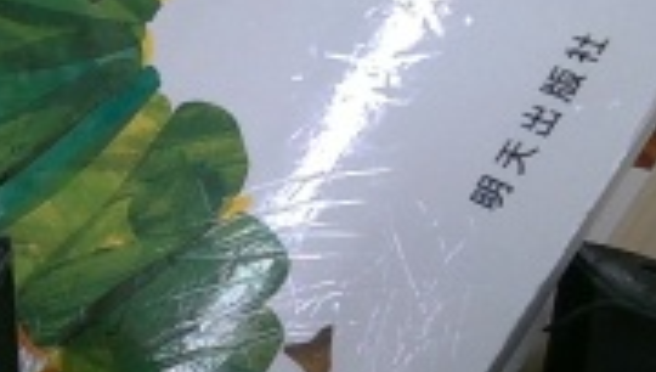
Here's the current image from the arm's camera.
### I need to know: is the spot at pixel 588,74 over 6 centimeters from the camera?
Yep

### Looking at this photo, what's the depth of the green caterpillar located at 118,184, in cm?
Maybe 9.8 centimeters.

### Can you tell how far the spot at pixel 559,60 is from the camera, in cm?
I'd say 9.4 centimeters.

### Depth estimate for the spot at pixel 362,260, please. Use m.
I'd say 0.088 meters.

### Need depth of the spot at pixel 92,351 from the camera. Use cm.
About 8.8 centimeters.

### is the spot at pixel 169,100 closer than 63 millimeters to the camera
Nope

